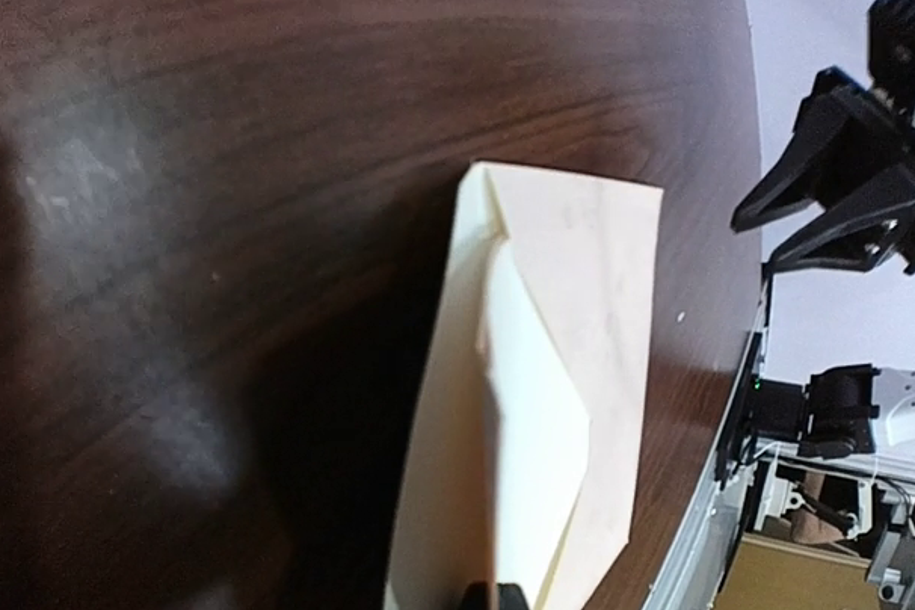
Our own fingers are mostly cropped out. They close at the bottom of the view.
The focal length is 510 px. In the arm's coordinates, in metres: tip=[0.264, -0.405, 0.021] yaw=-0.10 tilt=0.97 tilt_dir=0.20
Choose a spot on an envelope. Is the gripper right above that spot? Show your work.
Envelope: at (521, 477)
Where the gripper would land: (428, 573)
Gap right in the picture ≈ 0.028 m
Gap up in the picture ≈ 0.015 m
Picture right, in the arm's axes = (cos(yaw), sin(yaw)) = (cos(-0.10), sin(-0.10)) = (0.995, -0.100)
Picture up, in the arm's axes = (-sin(yaw), cos(yaw)) = (0.100, 0.995)
Move = gap right × picture right + gap up × picture up = 0.028 × (0.995, -0.100) + 0.015 × (0.100, 0.995) = (0.029, 0.012) m
Goal = tip + move = (0.264, -0.405) + (0.029, 0.012) = (0.293, -0.393) m
Length of the move = √(0.029² + 0.012²) = 0.031 m
Lined up (within 0.02 m)? 0.031 ≥ 0.02, so no
